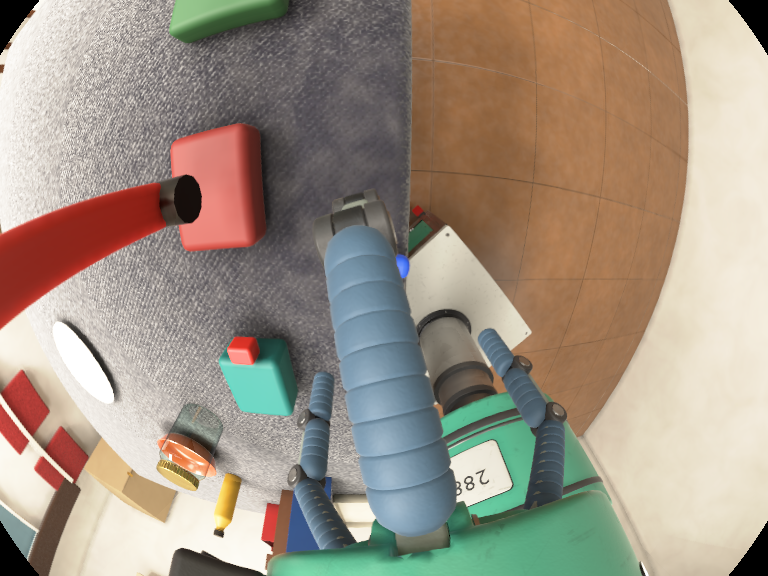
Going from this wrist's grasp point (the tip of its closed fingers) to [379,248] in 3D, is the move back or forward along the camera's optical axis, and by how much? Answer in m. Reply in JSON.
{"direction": "back", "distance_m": 0.121}

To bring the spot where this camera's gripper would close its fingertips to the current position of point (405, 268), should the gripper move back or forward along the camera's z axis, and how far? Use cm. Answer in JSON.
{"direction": "forward", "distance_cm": 12.1}

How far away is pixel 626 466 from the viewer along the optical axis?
51.75 inches

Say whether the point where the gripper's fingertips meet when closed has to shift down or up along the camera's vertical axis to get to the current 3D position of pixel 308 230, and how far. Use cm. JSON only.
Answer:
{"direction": "up", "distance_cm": 8.6}

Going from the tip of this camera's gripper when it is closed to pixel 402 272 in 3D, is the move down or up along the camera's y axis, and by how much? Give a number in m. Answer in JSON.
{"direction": "up", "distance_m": 0.037}

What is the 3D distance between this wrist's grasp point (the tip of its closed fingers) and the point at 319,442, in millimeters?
90

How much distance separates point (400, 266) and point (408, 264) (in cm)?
1.0

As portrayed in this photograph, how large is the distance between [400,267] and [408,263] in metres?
0.011

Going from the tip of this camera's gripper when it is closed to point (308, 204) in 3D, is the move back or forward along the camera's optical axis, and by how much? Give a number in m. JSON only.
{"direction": "forward", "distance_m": 0.108}

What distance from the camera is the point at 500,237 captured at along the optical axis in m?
1.063

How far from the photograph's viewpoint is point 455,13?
63.9 centimetres

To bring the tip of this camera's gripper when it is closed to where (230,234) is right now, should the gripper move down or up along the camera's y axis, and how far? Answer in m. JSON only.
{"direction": "up", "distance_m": 0.075}

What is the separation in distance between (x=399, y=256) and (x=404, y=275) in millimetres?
22

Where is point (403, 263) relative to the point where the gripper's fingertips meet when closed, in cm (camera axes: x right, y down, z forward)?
(1.5, -4.7, 11.9)

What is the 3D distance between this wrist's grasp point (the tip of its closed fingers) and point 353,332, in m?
0.130

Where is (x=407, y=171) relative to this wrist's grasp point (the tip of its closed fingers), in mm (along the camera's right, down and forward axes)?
(20, -150, 107)

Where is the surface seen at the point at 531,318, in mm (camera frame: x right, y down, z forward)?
(768, 159, 1260)

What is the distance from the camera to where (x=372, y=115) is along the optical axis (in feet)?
0.804

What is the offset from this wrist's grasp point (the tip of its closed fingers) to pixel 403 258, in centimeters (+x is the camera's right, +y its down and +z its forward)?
(1.5, -5.3, 12.2)

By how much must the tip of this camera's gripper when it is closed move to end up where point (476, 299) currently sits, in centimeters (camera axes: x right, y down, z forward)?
(28.3, 1.6, 63.9)
